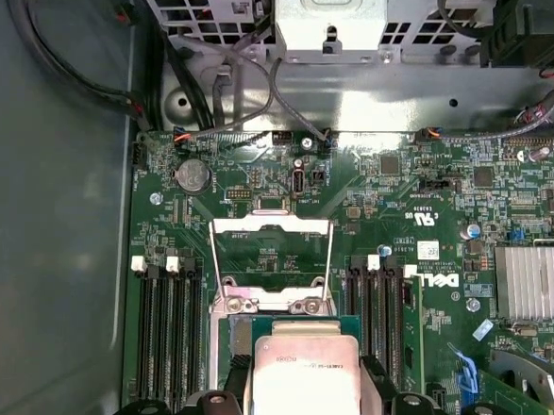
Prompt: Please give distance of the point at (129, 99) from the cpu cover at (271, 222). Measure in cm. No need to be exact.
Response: 11 centimetres

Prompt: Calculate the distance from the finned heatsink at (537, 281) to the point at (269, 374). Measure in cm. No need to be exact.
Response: 17 centimetres

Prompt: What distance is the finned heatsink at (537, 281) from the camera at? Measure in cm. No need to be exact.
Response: 21 centimetres

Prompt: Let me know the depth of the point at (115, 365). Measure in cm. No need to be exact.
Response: 22 centimetres

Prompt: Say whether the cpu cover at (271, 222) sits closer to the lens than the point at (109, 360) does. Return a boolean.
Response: true

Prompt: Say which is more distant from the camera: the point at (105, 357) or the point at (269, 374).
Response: the point at (105, 357)

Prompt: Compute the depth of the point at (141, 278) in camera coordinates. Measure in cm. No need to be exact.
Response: 22 centimetres

